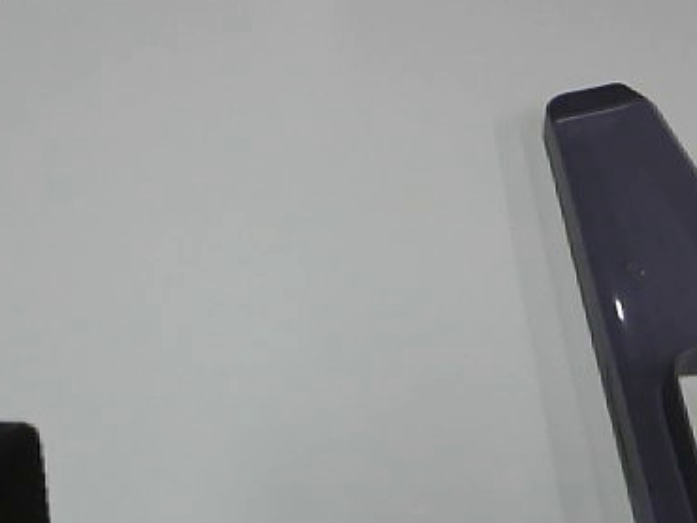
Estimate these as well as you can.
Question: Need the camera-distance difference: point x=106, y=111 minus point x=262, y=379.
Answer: About 12.5 centimeters.

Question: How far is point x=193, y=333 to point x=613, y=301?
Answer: About 21.1 centimeters.

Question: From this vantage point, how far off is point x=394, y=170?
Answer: About 53.6 centimeters.

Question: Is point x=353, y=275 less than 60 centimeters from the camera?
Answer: Yes.

